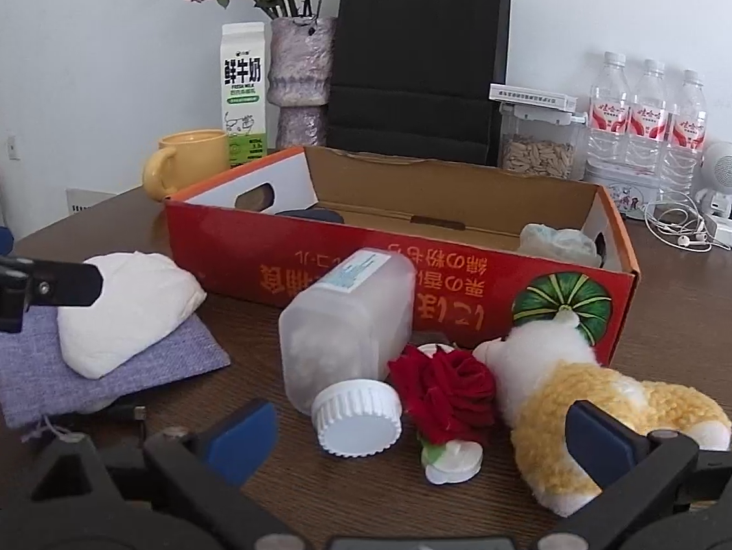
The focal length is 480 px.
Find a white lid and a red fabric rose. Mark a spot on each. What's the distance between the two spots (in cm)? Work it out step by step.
White lid: pixel (355, 416), depth ~ 19.8 cm
Red fabric rose: pixel (446, 392), depth ~ 21.4 cm
Offset across the image ~ 3.9 cm
Depth offset = 21.4 - 19.8 = 1.6 cm
Straight-line distance = sqrt(offset across the image**2 + depth offset**2) = sqrt(3.9**2 + 1.6**2) = 4.2 cm
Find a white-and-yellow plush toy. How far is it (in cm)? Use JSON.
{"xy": [546, 368], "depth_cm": 20.6}
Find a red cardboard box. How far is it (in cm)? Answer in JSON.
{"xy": [456, 219], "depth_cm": 50.5}
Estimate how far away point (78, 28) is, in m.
0.897
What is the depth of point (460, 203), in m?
0.497
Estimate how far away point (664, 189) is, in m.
0.653
